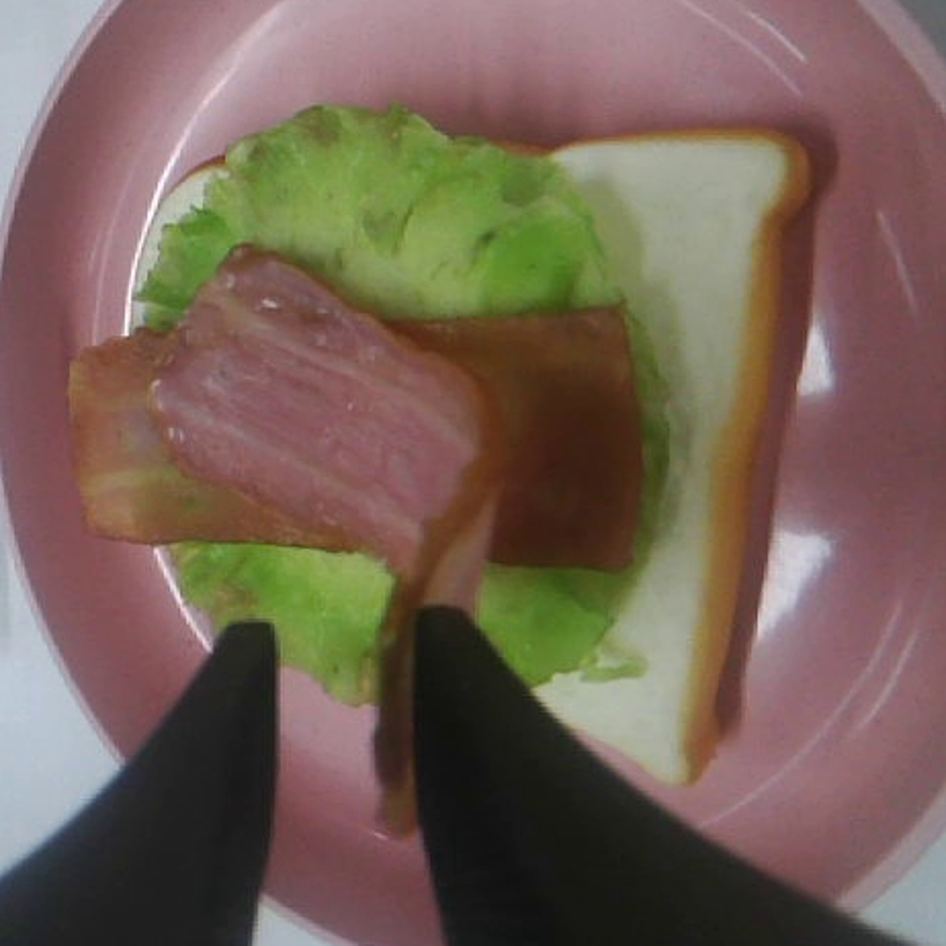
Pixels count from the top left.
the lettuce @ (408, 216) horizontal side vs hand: Right.
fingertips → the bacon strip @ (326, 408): 0.083 metres.
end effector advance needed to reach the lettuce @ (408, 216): 0.086 metres.
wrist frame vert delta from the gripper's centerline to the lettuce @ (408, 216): Up: 0.048 metres.
